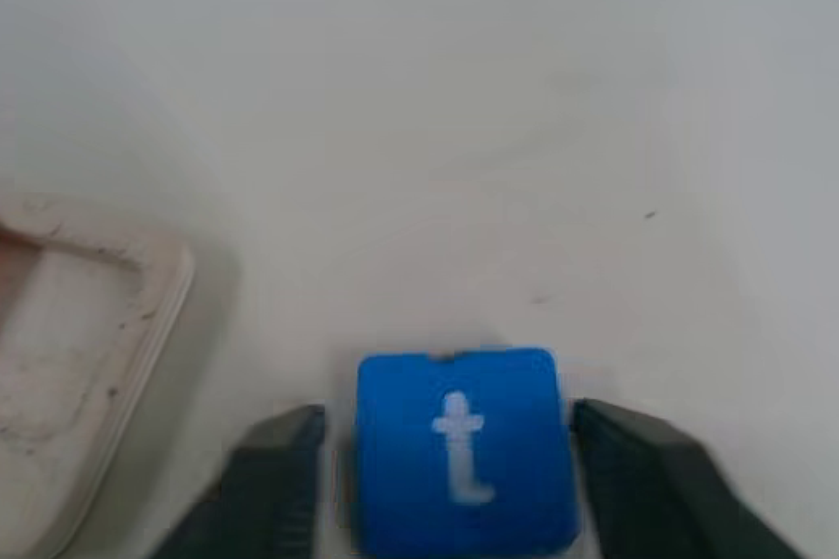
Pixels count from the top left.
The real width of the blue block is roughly 32 millimeters.
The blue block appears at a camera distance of 97 millimeters.
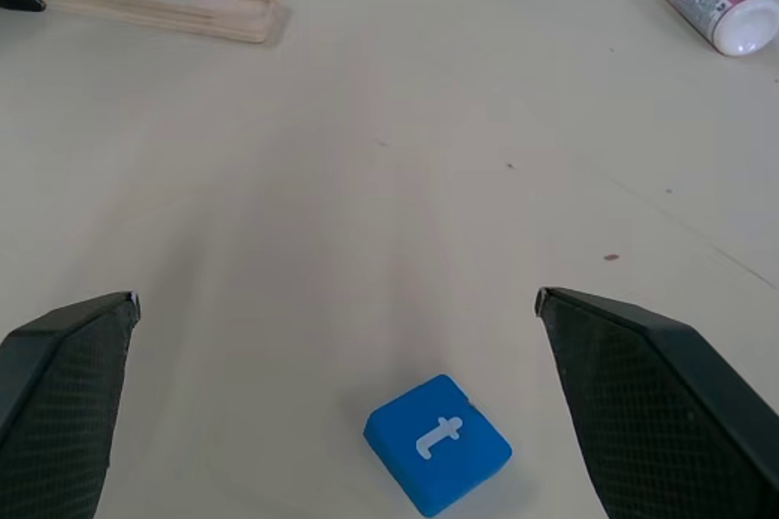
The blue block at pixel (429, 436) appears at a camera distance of 172 millimeters.
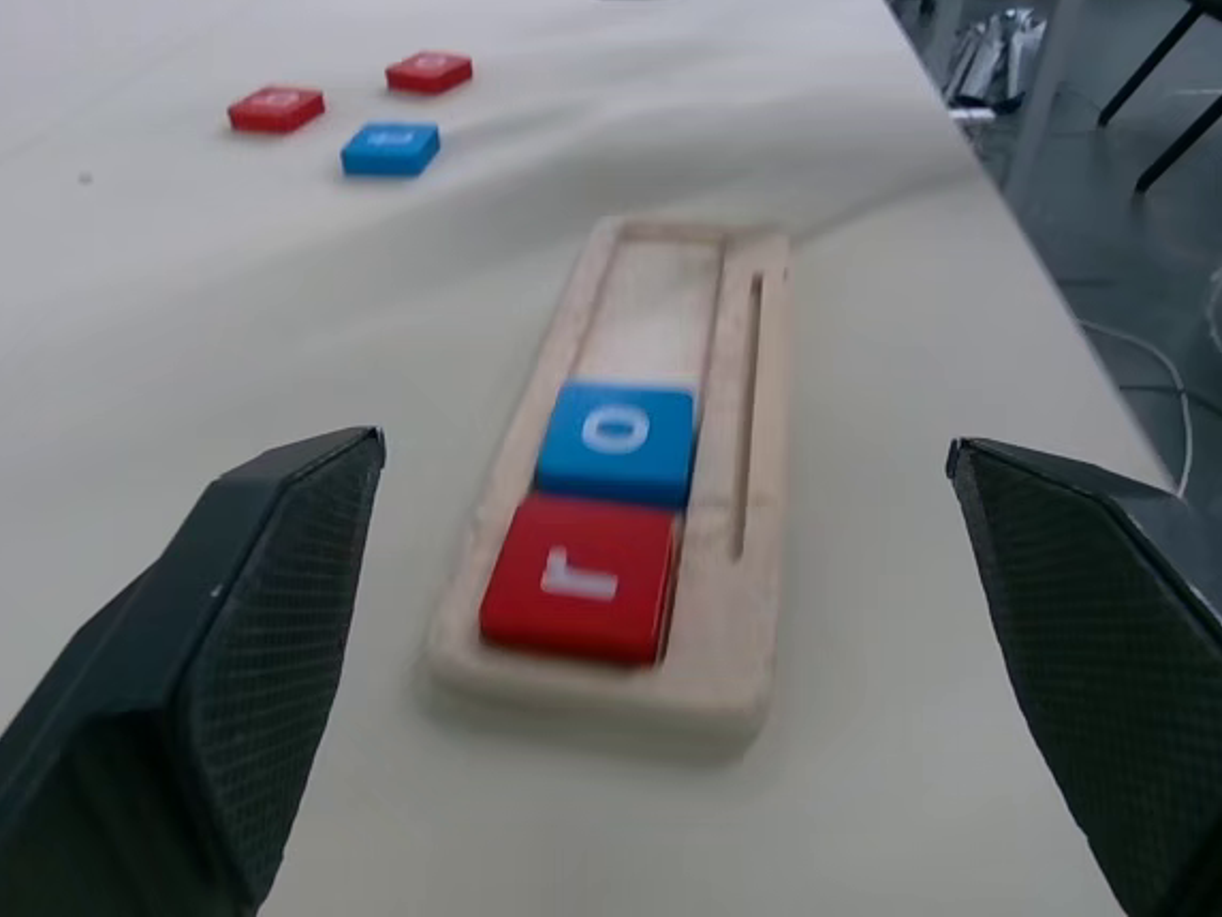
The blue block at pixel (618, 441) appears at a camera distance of 173 millimeters.
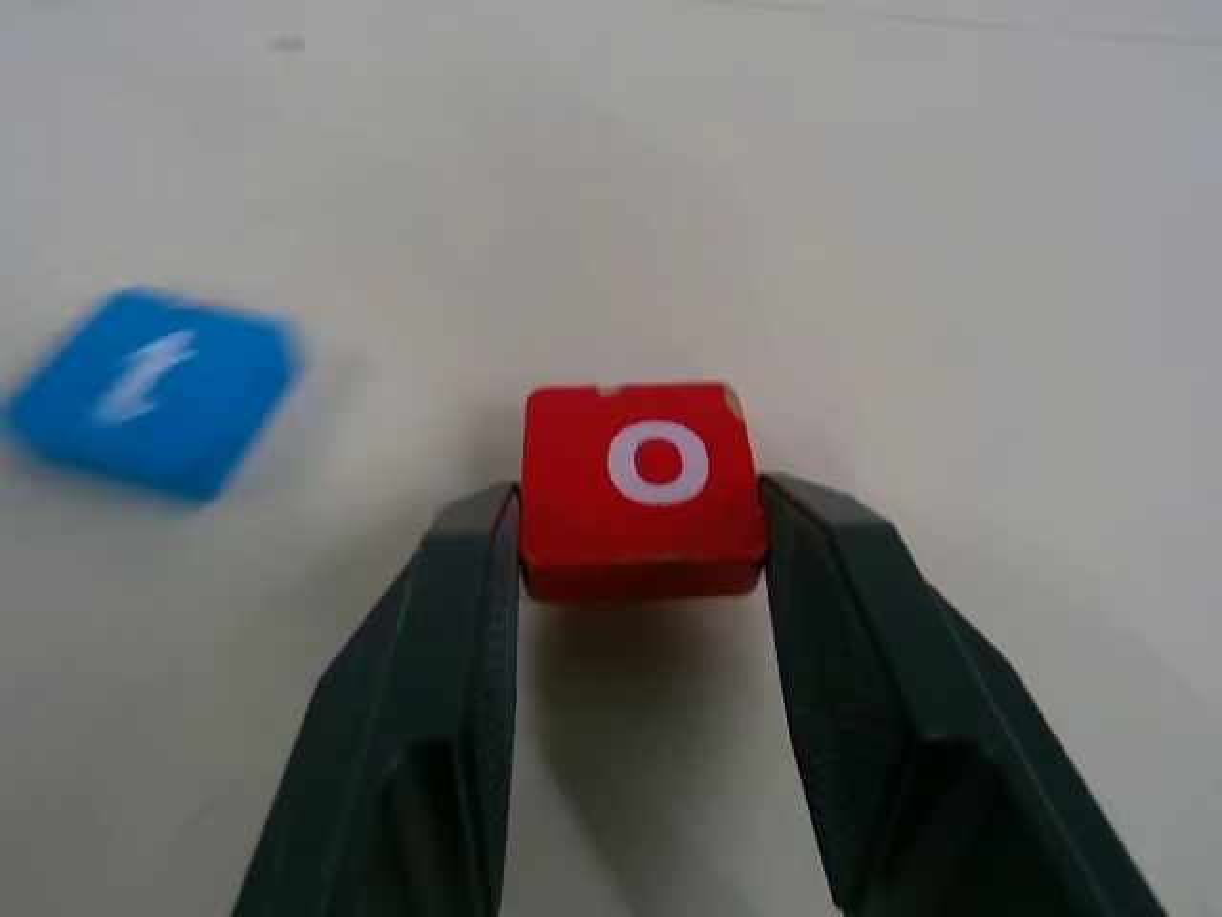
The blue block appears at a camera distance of 113 millimeters.
